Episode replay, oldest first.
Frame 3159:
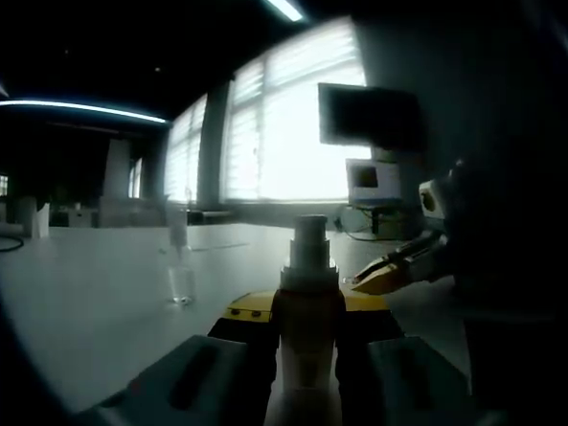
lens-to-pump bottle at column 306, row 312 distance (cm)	8.7
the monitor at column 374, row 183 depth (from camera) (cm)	97.1
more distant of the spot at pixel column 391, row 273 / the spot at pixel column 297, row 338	spot at pixel column 391, row 273
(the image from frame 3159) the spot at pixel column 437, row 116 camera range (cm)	84.2
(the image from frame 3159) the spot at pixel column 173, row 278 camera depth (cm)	21.0
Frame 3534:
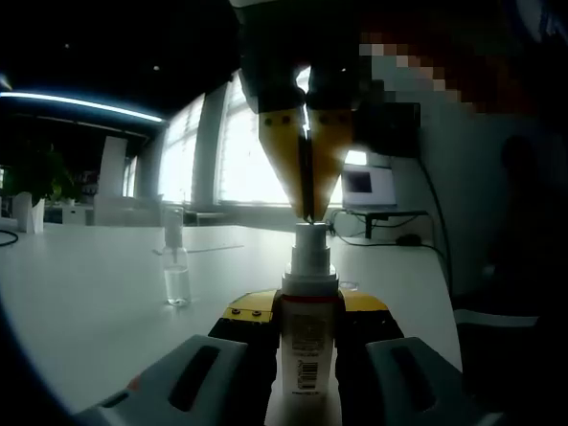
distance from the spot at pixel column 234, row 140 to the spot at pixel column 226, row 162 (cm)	26.7
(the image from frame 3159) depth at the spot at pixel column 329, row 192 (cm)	147.8
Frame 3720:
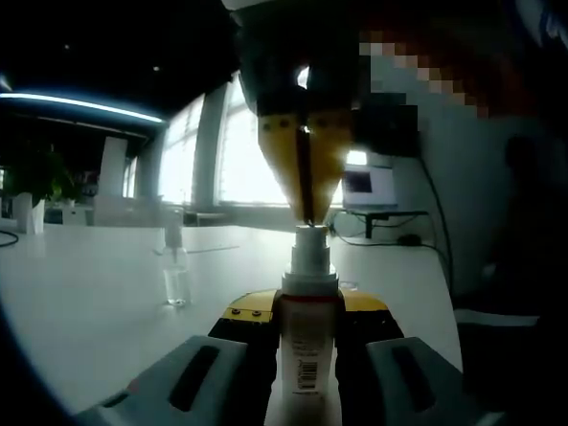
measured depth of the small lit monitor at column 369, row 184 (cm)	99.2
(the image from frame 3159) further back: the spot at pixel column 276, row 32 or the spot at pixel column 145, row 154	spot at pixel column 145, row 154
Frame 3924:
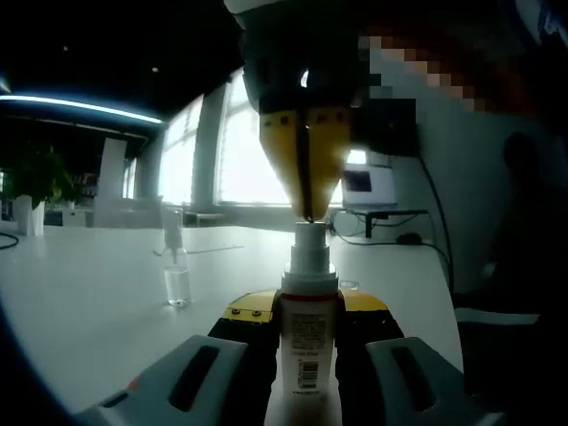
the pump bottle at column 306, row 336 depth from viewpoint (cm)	8.7
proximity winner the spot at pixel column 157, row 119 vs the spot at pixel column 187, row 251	spot at pixel column 187, row 251
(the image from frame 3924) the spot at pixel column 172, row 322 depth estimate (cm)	17.0
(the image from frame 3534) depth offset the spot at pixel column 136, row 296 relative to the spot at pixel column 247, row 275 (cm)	-16.3
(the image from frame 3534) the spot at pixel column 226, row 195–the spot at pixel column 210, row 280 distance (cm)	198.8
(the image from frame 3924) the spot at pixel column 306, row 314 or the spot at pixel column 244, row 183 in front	spot at pixel column 306, row 314
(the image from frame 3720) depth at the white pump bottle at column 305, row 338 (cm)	8.7
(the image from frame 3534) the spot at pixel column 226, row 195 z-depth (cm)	222.2
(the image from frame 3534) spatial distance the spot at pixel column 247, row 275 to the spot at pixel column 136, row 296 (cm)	21.1
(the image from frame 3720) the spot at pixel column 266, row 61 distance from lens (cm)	8.1
